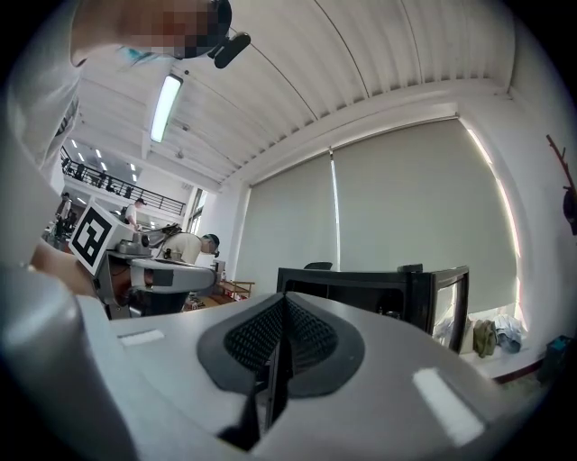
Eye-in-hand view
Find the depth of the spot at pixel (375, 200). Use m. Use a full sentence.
The camera is separated from the spot at pixel (375, 200) by 1.18 m.

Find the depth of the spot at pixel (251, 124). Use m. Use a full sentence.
The camera is separated from the spot at pixel (251, 124) by 1.66 m.

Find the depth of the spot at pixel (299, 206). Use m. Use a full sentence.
The camera is separated from the spot at pixel (299, 206) by 1.79 m.

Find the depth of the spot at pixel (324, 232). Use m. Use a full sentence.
The camera is separated from the spot at pixel (324, 232) by 1.49 m.

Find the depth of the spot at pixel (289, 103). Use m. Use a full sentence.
The camera is separated from the spot at pixel (289, 103) by 1.34 m.

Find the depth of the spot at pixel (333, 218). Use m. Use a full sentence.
The camera is separated from the spot at pixel (333, 218) by 1.46 m.

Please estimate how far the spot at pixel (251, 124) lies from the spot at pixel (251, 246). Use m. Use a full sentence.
Going straight from the spot at pixel (251, 124) to the spot at pixel (251, 246) covers 1.89 m.

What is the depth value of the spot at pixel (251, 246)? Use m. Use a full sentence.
Along the camera's viewing axis, the spot at pixel (251, 246) is 2.23 m out.

